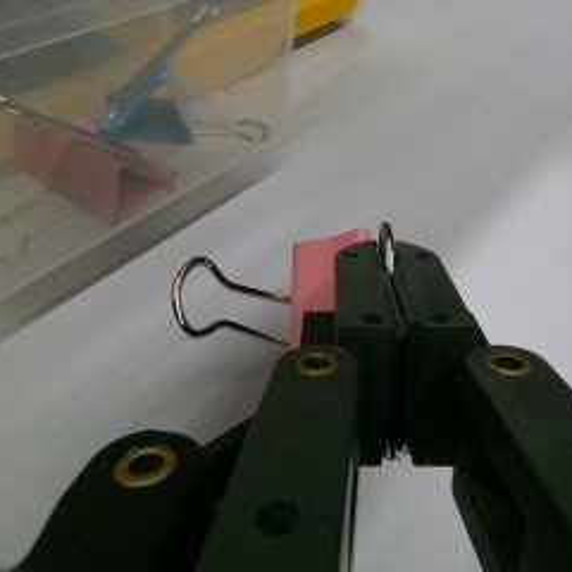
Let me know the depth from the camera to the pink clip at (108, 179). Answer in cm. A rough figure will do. 14cm
